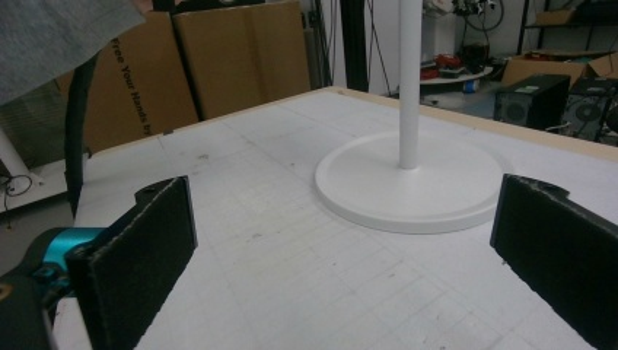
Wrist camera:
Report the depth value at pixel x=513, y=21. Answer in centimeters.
307.3cm
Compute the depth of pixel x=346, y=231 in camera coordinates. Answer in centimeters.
28.5cm
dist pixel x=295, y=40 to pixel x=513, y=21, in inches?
99.6in
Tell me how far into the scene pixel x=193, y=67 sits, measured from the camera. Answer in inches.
61.2in
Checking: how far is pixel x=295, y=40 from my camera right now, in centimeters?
183.3cm
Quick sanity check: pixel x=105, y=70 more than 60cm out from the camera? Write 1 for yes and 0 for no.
1
